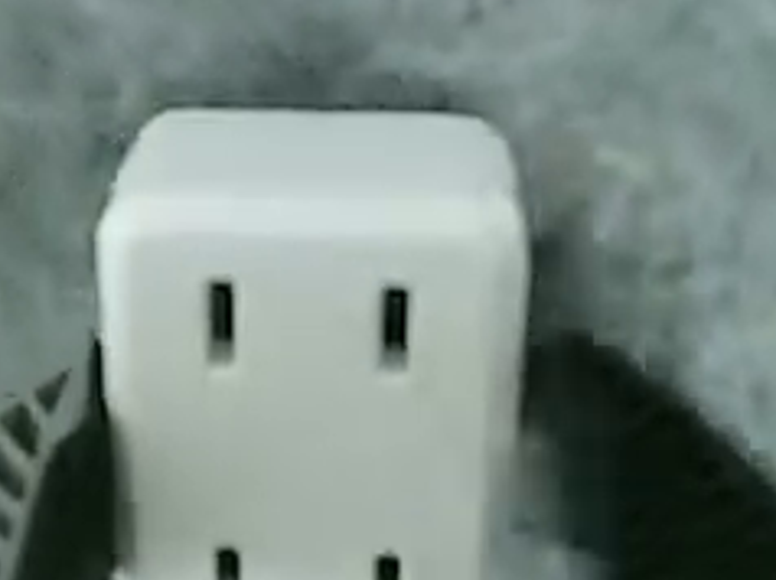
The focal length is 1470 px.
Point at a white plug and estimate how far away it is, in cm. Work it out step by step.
Pixel: (314, 275)
Edges: (119, 444), (513, 444)
Span in the image = 513 − 119 = 394 px
True span ≈ 2.9 cm
Depth = focal length × true span / span in the image = 1470 × 2.9 / 394 = 10.8 cm
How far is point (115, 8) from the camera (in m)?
0.116
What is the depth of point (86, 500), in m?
0.110
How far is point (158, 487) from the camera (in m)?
0.111
